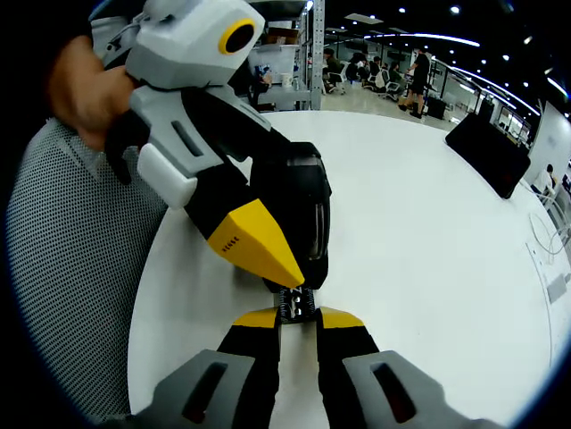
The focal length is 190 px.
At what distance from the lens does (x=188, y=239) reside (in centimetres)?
16.6

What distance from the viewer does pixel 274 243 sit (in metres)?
0.084

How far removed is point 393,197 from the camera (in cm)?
20.1

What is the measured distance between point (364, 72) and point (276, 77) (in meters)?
4.332

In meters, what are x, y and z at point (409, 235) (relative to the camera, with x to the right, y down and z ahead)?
(0.116, 0.016, 0.164)

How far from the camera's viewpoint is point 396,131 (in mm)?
346

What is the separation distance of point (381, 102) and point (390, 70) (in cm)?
122.1

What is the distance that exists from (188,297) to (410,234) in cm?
21.2

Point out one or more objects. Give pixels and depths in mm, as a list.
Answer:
- blade (294,302): 119 mm

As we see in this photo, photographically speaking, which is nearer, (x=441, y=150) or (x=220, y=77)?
(x=220, y=77)

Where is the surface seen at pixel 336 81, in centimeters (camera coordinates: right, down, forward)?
(96.6, -300.2, 327.1)

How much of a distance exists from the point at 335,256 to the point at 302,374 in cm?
9.7

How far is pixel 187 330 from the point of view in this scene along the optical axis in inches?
4.30

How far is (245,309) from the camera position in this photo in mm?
124

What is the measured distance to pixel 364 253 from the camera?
0.505ft

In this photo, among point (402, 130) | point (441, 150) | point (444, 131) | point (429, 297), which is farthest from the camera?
point (444, 131)

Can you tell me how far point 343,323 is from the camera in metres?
0.082

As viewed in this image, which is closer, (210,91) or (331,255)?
(210,91)
